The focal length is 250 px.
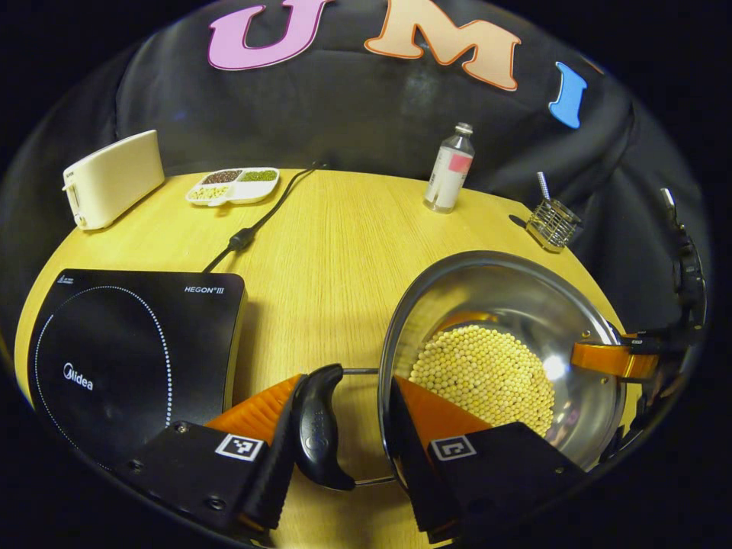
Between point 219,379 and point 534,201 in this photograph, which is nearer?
point 219,379

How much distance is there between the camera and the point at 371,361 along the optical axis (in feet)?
0.610

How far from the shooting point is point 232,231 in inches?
11.03

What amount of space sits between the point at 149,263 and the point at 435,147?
58.1cm

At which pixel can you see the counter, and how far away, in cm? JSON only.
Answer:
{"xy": [333, 252], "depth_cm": 27.9}

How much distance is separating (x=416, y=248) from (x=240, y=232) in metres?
0.219

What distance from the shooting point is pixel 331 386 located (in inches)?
4.38

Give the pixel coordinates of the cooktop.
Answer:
(127,351)

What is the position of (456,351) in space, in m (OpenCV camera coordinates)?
(0.079, 0.075, 0.192)

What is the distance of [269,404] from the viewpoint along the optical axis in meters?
0.097

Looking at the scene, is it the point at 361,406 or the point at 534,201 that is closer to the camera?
the point at 361,406

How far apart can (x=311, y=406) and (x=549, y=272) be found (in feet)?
0.784

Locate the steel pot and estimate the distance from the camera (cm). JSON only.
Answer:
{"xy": [508, 305], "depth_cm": 21.1}

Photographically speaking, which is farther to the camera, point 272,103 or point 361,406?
point 272,103

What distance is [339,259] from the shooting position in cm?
27.1

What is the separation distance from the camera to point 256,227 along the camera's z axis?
0.938 feet

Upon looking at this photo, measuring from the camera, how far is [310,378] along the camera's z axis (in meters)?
0.114

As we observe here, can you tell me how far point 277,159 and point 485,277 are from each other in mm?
512

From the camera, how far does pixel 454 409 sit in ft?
0.308

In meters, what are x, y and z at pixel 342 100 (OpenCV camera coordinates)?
(-0.039, -0.406, 0.376)
